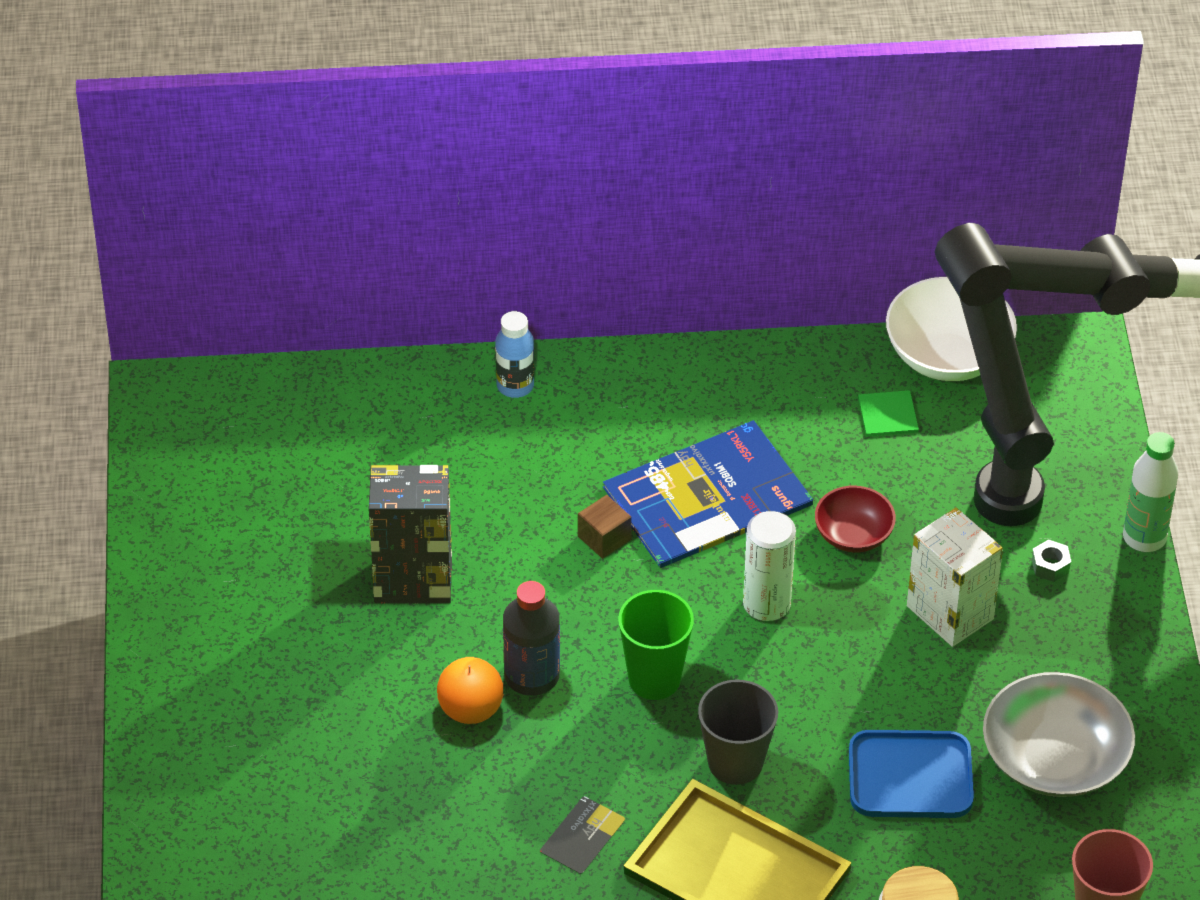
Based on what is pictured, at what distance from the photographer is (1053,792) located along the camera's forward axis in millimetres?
4116

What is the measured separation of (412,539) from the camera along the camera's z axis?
4248 millimetres

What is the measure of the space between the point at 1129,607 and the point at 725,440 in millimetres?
503

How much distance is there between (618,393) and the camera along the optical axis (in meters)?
4.54

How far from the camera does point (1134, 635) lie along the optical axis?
14.137 feet

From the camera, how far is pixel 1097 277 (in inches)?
164.55

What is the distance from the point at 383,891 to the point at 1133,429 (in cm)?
106.3

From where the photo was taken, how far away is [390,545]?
4.25m

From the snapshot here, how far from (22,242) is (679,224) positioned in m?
1.31

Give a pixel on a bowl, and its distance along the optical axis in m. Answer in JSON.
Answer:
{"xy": [1058, 734], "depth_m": 4.214}

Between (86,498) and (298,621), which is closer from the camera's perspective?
(298,621)

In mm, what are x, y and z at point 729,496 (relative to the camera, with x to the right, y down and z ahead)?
(147, 53, 4425)

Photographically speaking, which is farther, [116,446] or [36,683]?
[36,683]

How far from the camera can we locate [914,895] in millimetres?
3953

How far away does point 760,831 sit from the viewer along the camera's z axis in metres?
4.13

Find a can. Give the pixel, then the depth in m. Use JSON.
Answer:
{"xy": [769, 566], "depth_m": 4.242}

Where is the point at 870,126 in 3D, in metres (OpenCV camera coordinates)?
(0.315, -0.377, 4.546)

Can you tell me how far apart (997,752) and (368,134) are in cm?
102.8

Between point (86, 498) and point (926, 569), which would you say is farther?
point (86, 498)
